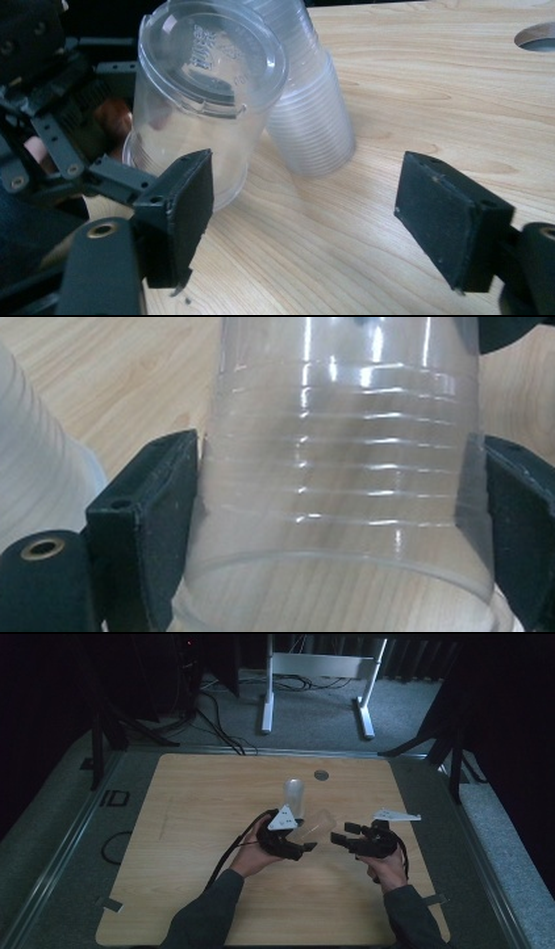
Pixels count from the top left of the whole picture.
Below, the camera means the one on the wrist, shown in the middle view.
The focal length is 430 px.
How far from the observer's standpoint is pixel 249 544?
0.082 m

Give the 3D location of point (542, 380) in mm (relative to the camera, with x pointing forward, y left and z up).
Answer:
(303, -197, 69)

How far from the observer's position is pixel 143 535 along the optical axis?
71mm

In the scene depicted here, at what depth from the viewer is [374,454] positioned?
7.5cm

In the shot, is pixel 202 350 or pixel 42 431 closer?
pixel 42 431

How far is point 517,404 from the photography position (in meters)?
0.288

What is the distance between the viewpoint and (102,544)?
71mm

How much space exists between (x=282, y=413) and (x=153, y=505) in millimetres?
28

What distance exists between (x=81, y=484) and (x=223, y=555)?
5.8 cm

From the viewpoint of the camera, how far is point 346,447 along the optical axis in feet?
0.249

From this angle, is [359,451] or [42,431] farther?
[42,431]

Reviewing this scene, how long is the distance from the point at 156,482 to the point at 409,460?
4.6 cm

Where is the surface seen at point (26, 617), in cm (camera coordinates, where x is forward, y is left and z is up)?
(5.5, 3.2, -1.8)

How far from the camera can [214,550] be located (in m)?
0.087

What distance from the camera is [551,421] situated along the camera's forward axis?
0.275m

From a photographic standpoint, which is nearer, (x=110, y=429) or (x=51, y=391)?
(x=110, y=429)

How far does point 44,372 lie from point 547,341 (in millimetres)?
403

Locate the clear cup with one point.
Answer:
(346, 456)
